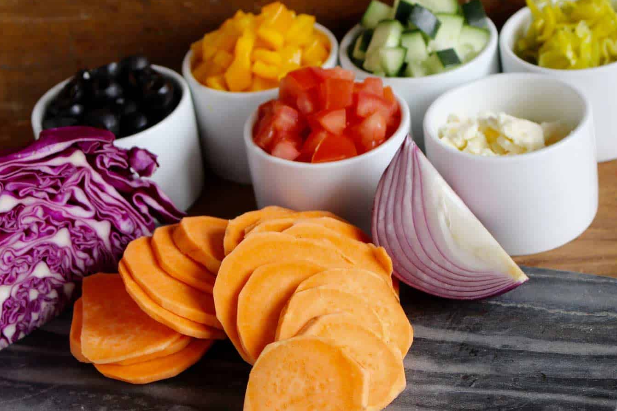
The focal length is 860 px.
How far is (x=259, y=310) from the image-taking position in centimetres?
170

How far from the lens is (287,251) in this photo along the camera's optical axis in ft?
5.78

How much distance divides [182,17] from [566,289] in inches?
54.5

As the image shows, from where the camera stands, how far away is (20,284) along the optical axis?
1.94m

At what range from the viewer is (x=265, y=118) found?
2.07m

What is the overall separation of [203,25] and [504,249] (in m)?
1.14

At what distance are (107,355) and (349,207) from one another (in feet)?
2.12

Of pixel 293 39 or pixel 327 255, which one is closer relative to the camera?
pixel 327 255

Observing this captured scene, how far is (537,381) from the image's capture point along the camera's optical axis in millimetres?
1619

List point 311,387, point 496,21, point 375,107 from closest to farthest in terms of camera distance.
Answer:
point 311,387 → point 375,107 → point 496,21

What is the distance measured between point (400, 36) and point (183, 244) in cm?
84

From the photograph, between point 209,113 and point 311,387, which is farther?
point 209,113

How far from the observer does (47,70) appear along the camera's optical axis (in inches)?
105

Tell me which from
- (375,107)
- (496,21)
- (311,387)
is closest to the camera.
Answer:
(311,387)

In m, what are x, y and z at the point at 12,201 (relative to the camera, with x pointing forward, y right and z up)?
(1.84, -0.62, 0.01)

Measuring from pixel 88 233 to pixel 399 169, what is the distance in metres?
0.73

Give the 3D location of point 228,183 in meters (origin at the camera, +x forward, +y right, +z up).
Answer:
(2.47, -0.23, 0.06)

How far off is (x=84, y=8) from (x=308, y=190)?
39.8 inches

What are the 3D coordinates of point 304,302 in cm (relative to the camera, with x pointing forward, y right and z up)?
(164, -1, -19)

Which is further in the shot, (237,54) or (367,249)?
(237,54)

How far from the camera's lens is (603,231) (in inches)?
79.9

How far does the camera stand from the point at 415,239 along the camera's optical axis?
1849 mm

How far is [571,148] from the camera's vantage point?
6.20 feet
